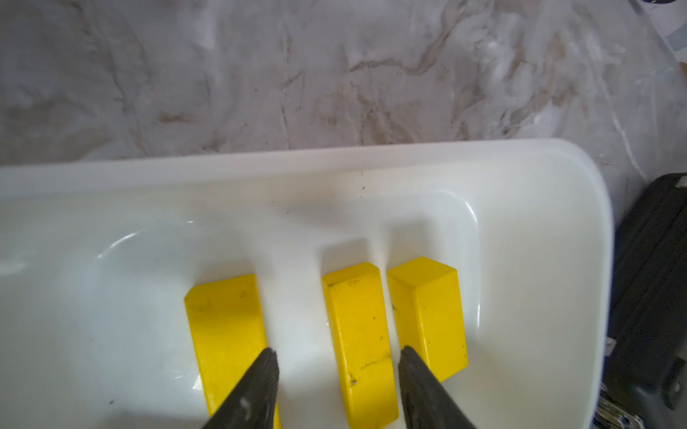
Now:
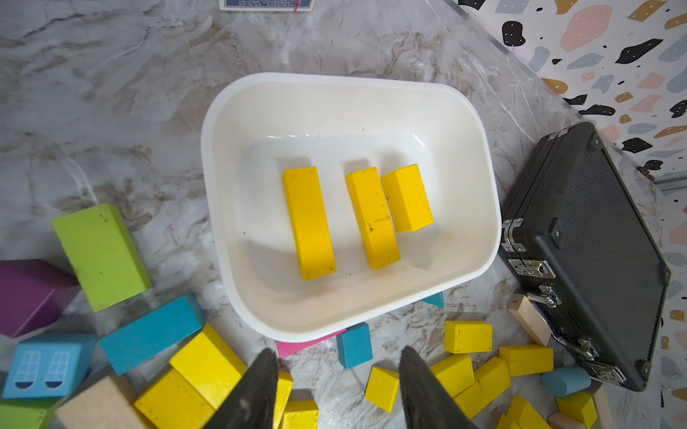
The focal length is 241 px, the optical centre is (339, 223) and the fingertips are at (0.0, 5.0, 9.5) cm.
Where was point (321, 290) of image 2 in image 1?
out of view
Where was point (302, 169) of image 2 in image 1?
[227, 288]
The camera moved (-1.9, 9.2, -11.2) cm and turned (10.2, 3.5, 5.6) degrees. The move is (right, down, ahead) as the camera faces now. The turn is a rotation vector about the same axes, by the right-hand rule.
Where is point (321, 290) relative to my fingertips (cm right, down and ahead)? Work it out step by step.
Same point in image 1: out of view, so can't triangulate
Depth by eye ≈ 21.3 cm
Right of the camera ≈ -1.6 cm
Down from the camera ≈ 5.6 cm
From the fingertips = (right, down, depth) - fingertips = (-1.6, 5.6, 21.3) - (0.0, 5.0, 9.5) = (-1.6, 0.6, 11.8) cm
If I closed now, would that point be between the fingertips? no
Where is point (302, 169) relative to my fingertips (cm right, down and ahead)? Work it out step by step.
Same point in image 1: (227, 288)
Lens distortion: small
With the camera's turn undone = (227, 288) rotated by (-10.2, -3.5, -5.6) degrees = (209, 353)
Parallax in y = 353 - 169 = 184 px
Pixels from centre = 353 - 223 = 130 px
Depth = (focal length × move down - pixels from centre × move ahead) / parallax = (241 × 9.2 - 130 × (-11.2)) / 184 = (2217.2 - (-1456)) / 184 = 3673.2 / 184 = 20.0 cm
Right of the camera ≈ -3.0 cm
Down from the camera ≈ -4.1 cm
From the fingertips = (right, down, depth) - fingertips = (-3.0, -4.1, 20.0) - (0.0, 5.0, 9.5) = (-3.0, -9.1, 10.5) cm
If I closed now, would that point be between the fingertips? no
